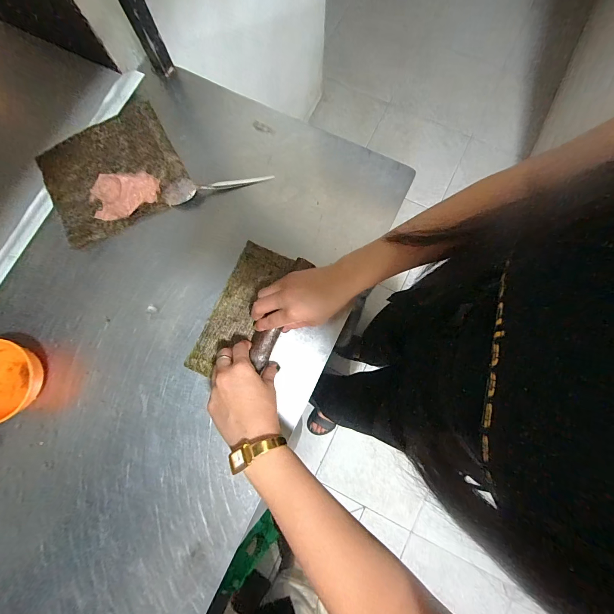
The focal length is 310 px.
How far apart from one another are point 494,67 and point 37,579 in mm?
2279

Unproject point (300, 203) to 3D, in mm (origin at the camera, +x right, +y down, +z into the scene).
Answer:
(-10, -160, 482)

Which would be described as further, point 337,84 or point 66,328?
point 337,84

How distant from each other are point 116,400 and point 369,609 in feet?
1.267

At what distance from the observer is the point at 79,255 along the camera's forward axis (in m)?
0.462

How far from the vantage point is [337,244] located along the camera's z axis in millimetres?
463

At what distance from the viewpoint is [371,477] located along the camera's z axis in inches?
45.85

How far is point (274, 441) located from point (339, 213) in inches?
13.22

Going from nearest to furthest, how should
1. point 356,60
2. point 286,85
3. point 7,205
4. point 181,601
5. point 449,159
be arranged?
point 181,601, point 7,205, point 286,85, point 449,159, point 356,60

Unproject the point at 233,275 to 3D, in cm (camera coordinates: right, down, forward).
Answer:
(-10.9, -4.7, 46.0)

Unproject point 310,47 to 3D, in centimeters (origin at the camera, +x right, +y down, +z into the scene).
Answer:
(1.1, -89.4, 107.1)

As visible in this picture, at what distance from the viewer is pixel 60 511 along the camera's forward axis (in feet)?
1.346

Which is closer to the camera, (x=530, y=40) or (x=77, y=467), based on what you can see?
(x=77, y=467)

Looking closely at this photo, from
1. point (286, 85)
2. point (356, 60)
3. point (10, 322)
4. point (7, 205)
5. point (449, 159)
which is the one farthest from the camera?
point (356, 60)

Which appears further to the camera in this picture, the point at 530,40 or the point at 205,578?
the point at 530,40

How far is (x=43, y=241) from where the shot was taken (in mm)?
461

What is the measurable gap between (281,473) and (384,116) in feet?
5.050

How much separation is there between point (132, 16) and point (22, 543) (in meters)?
0.728

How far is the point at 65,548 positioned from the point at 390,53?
86.31 inches

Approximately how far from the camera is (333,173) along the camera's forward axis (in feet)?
1.607

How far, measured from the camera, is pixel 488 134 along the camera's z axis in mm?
1332

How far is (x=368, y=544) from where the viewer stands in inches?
10.24

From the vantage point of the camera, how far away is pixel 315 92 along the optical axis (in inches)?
50.21
